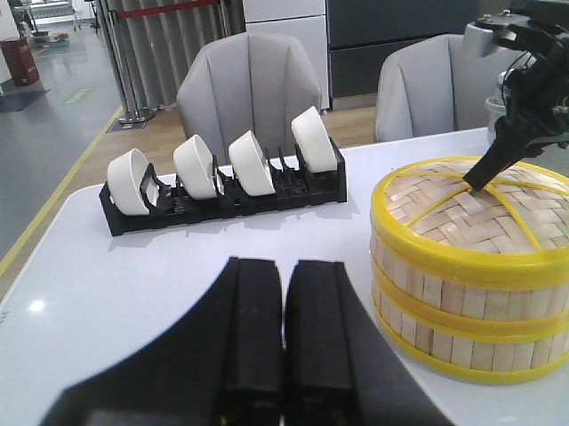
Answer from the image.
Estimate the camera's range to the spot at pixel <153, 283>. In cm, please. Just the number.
61.3
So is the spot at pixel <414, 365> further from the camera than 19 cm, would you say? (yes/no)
yes
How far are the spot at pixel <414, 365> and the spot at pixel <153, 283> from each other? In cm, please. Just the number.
36.0
